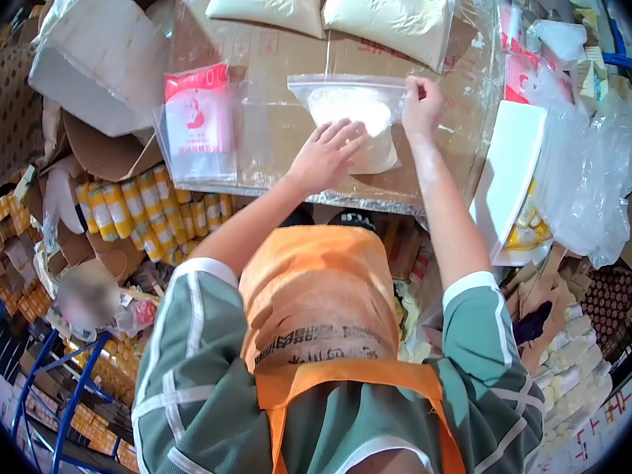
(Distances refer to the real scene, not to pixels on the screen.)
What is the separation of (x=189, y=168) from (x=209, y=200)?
2.090 ft

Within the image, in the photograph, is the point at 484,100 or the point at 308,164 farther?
the point at 484,100

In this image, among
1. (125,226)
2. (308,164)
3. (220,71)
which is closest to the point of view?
(308,164)

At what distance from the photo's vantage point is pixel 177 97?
47.5cm

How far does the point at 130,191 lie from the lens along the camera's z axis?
2.548ft

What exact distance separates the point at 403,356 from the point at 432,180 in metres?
1.365

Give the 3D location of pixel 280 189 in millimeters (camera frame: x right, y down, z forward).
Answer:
(-58, -78, 390)

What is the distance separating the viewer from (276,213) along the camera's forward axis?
39.5cm

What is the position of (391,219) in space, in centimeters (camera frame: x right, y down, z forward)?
(33.2, -7.6, 102.8)

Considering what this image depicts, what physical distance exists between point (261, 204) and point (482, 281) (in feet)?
1.194

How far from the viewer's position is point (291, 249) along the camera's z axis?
54.8 cm

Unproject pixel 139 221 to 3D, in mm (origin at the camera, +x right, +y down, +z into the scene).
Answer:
(-777, -58, 862)

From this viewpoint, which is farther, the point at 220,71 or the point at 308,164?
the point at 220,71

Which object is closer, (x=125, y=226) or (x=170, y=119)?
(x=170, y=119)

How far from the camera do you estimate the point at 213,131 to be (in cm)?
55.6

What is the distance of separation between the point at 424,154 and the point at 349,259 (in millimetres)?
289

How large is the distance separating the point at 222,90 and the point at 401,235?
2.868 ft

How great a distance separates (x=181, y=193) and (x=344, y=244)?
33.17 inches

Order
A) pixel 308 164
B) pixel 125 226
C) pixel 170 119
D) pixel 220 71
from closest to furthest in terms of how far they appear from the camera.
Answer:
pixel 308 164 < pixel 220 71 < pixel 170 119 < pixel 125 226

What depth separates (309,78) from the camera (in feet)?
1.221

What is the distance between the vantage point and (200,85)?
464 mm

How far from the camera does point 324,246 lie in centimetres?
56.1

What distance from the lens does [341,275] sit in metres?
0.517
